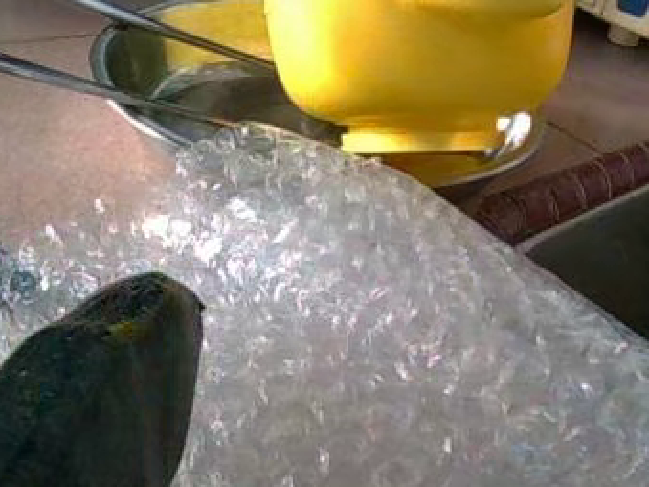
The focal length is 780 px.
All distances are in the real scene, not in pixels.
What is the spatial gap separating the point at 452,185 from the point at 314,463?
12.9 cm

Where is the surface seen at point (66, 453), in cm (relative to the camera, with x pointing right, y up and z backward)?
(-2.2, -1.8, -6.5)

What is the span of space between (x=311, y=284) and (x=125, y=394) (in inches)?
3.94

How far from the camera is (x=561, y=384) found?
0.154 m

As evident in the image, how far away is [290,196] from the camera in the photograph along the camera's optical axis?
19.5cm

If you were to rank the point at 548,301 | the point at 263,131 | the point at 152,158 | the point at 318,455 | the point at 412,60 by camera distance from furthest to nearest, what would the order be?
the point at 152,158
the point at 412,60
the point at 263,131
the point at 548,301
the point at 318,455

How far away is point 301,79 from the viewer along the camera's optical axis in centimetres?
24.9

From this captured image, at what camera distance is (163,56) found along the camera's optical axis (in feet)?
1.020

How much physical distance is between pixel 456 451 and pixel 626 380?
0.043 meters

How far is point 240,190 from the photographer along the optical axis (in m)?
0.197

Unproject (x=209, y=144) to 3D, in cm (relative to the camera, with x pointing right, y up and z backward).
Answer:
(-2.9, 2.5, -20.0)

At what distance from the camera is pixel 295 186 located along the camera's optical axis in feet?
0.646

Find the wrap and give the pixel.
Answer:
[427,486]

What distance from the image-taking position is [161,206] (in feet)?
0.637

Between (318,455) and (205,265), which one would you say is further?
(205,265)

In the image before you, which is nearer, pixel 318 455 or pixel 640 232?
pixel 318 455

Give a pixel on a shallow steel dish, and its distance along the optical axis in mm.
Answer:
(173,75), 314 mm

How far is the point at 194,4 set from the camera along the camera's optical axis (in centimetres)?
31.9

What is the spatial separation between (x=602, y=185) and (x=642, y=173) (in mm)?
32
